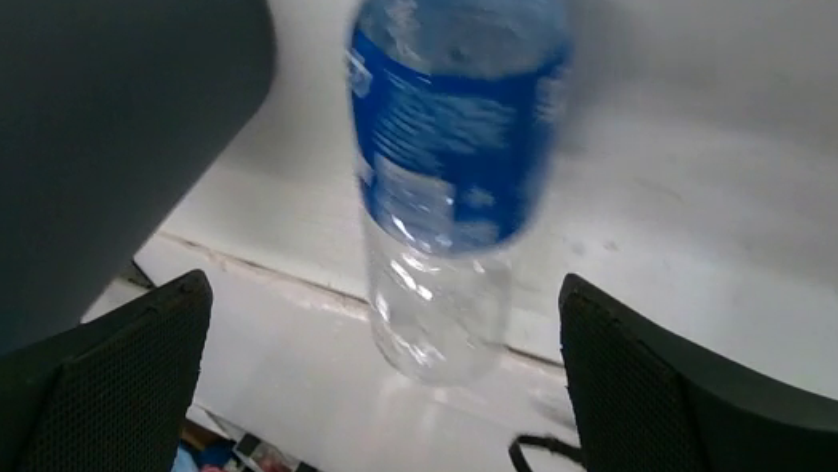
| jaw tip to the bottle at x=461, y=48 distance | 2.4 in. |
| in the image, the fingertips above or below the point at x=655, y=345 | Above. |
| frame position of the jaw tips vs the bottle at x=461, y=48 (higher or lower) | Lower. |
